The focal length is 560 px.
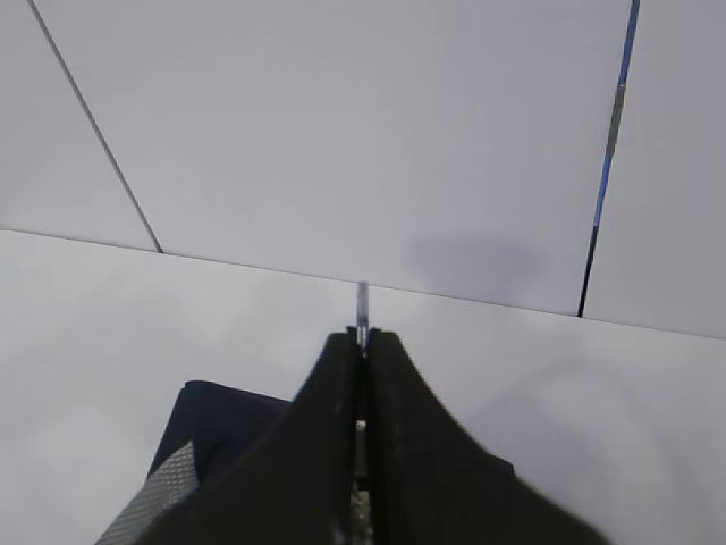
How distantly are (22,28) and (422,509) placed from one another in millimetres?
476

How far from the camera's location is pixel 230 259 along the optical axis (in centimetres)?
53.2

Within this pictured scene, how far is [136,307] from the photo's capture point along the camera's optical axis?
506 millimetres

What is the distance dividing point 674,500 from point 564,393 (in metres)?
0.086

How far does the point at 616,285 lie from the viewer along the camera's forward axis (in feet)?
1.285

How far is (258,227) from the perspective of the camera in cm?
48.4

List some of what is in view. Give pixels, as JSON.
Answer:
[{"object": "bag", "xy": [217, 421]}]

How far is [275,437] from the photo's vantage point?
0.257 feet

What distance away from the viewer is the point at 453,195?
0.384 metres

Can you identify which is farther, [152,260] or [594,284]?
[152,260]

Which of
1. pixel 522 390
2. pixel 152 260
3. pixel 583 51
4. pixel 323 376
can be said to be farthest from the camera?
pixel 152 260

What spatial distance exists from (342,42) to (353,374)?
0.901ft

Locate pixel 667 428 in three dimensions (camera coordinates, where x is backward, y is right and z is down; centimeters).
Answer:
(-35.4, 19.0, 11.1)

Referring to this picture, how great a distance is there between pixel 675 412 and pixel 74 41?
48.3cm

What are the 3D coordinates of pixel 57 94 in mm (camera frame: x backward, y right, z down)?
(-450, -247, -126)

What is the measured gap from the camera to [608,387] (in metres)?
0.380

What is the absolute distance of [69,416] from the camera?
427 millimetres

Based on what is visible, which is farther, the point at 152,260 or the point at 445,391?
the point at 152,260
